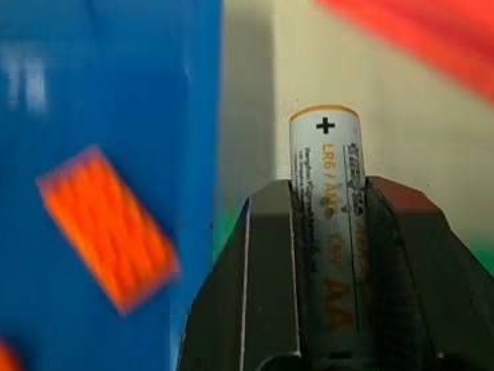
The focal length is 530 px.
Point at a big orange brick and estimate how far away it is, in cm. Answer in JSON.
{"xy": [99, 214], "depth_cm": 22.0}
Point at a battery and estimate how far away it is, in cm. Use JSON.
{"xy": [328, 174], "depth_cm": 9.3}
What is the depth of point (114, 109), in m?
0.246
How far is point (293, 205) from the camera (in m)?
0.089
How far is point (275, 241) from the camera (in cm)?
7.3
